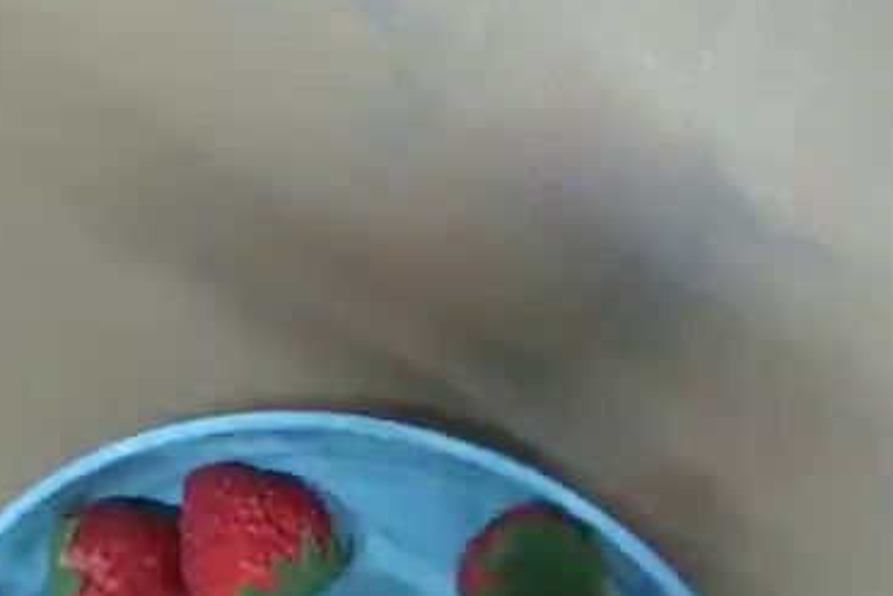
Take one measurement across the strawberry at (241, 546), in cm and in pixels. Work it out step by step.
True size ≈ 3.3 cm
Opposite edges: (182, 546), (346, 546)
Apparent size = 346 - 182 = 164 px
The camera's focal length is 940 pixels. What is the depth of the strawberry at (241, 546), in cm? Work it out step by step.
Distance from the camera = focal length * true size / apparent size = 940 * 3.3 / 164 = 18.9 cm
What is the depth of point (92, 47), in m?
0.190
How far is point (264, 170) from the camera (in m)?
0.194
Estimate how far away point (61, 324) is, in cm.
20.4
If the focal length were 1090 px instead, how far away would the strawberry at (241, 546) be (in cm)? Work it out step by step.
Distance from the camera = focal length * true size / apparent size = 1090 * 3.3 / 164 = 21.9 cm
